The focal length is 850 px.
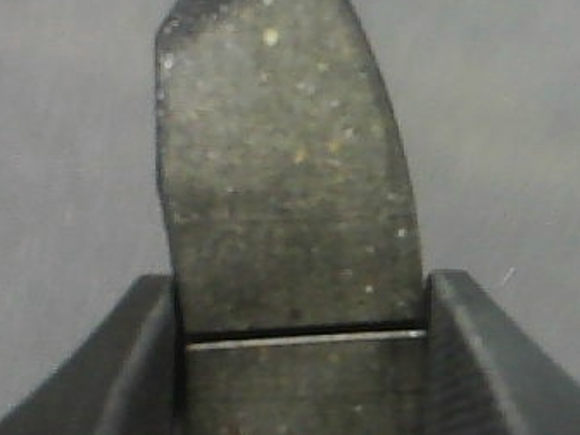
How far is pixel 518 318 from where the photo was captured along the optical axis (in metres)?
0.354

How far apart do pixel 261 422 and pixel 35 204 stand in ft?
0.885

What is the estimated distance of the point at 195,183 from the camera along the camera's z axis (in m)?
0.116

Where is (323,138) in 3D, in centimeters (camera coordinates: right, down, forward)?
(0.5, -1.1, 11.6)

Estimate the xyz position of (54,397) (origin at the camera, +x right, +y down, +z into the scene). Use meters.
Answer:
(-0.025, 0.019, 0.092)

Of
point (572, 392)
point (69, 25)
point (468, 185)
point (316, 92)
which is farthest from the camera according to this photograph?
point (69, 25)

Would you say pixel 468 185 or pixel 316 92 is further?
pixel 468 185

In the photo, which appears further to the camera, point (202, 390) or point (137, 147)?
point (137, 147)

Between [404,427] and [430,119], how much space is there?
28.9 centimetres

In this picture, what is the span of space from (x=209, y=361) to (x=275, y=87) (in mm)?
39

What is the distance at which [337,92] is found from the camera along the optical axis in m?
0.115

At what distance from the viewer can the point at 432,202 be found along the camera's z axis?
37.7cm

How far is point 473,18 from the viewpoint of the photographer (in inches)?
16.82

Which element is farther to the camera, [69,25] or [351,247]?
[69,25]

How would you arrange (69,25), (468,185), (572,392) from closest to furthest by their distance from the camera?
(572,392) → (468,185) → (69,25)

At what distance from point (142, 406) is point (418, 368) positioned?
4.1 centimetres

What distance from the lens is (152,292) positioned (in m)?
0.118

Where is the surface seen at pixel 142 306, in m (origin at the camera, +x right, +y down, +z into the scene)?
(-0.019, 0.011, 0.114)

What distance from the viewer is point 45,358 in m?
0.338

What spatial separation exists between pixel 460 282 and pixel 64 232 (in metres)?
0.272

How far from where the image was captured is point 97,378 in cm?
9.5

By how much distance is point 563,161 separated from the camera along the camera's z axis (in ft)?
1.278
